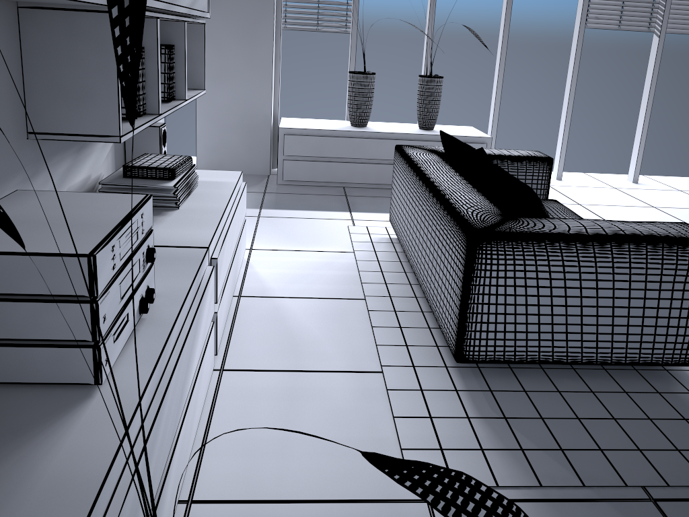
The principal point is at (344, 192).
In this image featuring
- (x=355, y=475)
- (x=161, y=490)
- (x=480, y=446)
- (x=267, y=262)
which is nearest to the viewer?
(x=161, y=490)

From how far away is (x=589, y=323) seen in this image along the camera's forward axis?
205 cm

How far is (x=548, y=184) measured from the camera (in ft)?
11.1

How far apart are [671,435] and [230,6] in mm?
3982

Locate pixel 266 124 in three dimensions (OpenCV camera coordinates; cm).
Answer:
(-63, -55, 483)

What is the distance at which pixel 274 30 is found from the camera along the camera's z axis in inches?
189

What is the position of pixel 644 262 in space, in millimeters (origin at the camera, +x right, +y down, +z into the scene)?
(1014, 237, 2001)

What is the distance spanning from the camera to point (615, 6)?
17.0 feet

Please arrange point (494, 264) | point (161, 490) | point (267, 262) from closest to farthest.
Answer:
point (161, 490), point (494, 264), point (267, 262)

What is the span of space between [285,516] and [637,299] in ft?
4.45

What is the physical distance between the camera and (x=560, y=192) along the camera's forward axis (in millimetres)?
4913

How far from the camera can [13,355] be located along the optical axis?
3.68 ft

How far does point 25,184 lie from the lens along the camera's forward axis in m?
1.83

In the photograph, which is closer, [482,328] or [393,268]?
[482,328]

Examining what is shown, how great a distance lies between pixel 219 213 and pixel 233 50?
8.74 ft

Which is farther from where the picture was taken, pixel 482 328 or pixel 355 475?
pixel 482 328

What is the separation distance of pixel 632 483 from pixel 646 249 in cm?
74

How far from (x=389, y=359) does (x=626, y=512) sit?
2.91ft

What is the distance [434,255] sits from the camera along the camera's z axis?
2393mm

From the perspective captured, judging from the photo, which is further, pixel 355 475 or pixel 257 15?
pixel 257 15

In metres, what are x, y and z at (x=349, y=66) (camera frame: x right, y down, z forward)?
(0.04, -1.06, 5.02)

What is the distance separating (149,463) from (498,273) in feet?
4.11

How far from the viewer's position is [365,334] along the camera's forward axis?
2.36 meters
